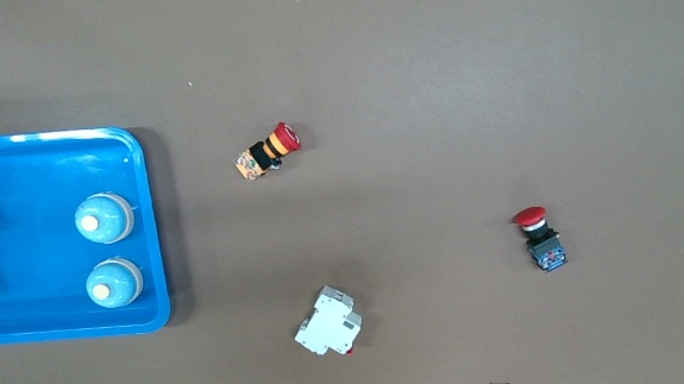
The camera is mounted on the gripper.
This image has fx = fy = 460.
I want to know how far the red-capped switch is from the camera. Use centimeters. Tell me briefly. -> I'd say 57.4cm.
Determine the physical width of the white breaker. Use centimeters. Tell me briefly. -> 6.4cm wide.
What depth does the camera see the red-and-yellow button at, in centimeters? Tell me briefly. -> About 55.3cm.
What's the camera's distance to the tray, in centimeters? Tell me briefly. -> Roughly 58.8cm.
